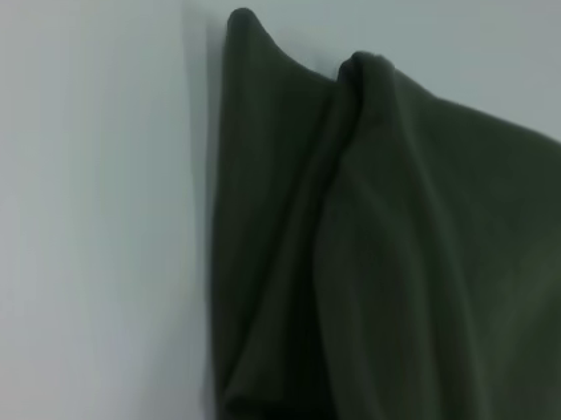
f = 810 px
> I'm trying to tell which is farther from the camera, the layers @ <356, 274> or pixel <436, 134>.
pixel <436, 134>
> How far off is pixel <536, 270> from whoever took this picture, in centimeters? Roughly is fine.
29 centimeters
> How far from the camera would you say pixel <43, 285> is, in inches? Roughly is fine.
8 inches
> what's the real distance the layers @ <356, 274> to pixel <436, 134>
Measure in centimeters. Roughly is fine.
8 centimeters
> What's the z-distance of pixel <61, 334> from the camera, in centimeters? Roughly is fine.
21 centimeters
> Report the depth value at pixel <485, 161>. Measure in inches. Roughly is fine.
12 inches
